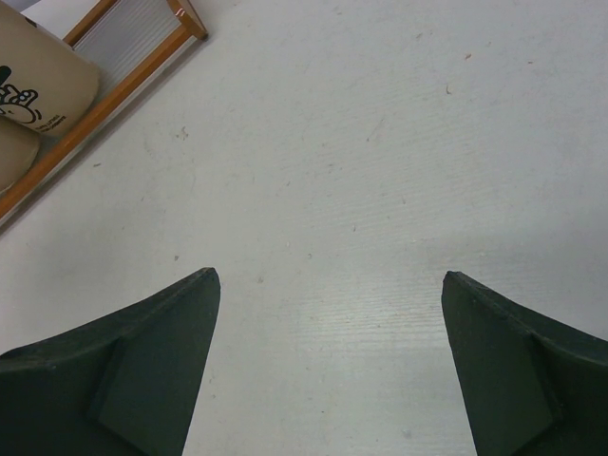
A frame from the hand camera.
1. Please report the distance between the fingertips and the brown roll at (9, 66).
42.5 centimetres from the fingertips.
